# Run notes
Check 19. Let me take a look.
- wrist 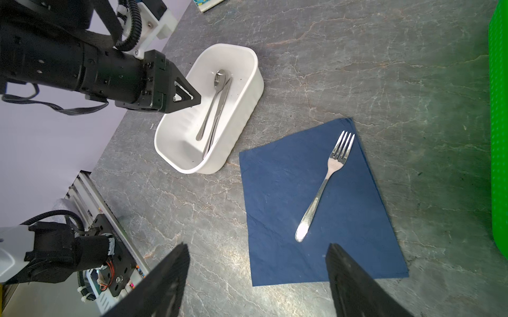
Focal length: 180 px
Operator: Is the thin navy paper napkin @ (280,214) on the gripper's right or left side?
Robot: right
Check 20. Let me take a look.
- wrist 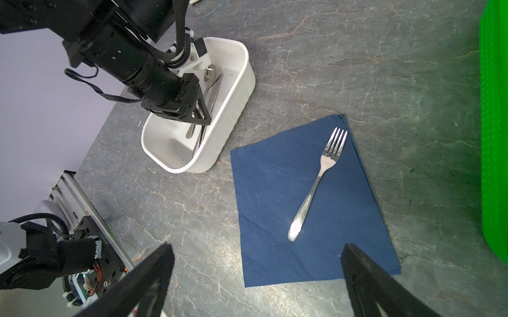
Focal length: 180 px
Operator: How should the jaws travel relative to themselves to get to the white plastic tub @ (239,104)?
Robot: 1.1 inches to the left / 0.5 inches up / 10.5 inches forward
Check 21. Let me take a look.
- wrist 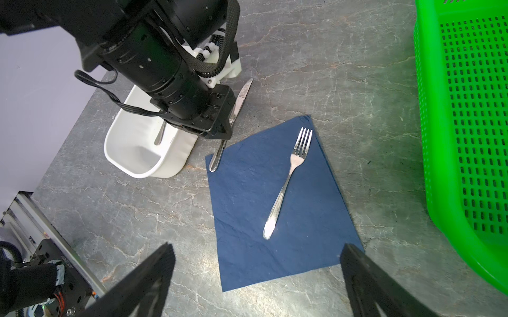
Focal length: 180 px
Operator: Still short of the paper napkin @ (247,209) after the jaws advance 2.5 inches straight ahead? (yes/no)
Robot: yes
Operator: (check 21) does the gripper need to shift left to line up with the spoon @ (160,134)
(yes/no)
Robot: yes
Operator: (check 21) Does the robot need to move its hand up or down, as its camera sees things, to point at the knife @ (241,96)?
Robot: up
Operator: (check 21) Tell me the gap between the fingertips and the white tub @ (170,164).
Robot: 10.1 inches
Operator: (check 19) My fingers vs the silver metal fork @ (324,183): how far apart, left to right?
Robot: 4.1 inches to the right
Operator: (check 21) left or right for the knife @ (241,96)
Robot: left
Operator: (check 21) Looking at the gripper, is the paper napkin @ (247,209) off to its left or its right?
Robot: left
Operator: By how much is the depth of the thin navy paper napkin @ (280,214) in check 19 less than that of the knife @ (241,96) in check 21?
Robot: 2.9 inches
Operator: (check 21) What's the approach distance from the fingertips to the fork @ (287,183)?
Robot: 6.3 inches
